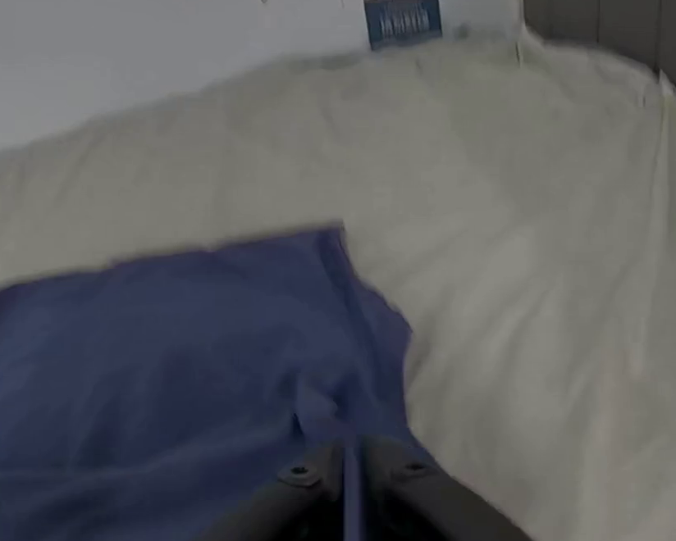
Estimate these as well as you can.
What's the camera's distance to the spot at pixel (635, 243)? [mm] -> About 339 millimetres.
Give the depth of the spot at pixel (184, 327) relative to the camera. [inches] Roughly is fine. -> The camera is 14 inches from the spot at pixel (184, 327).
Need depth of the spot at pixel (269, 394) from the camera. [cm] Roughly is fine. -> 30 centimetres or so.
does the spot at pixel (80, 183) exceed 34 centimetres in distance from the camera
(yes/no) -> yes
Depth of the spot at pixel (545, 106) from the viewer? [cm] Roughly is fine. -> Roughly 54 centimetres.
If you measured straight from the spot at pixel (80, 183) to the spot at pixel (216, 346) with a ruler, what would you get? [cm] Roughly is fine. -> About 48 centimetres.
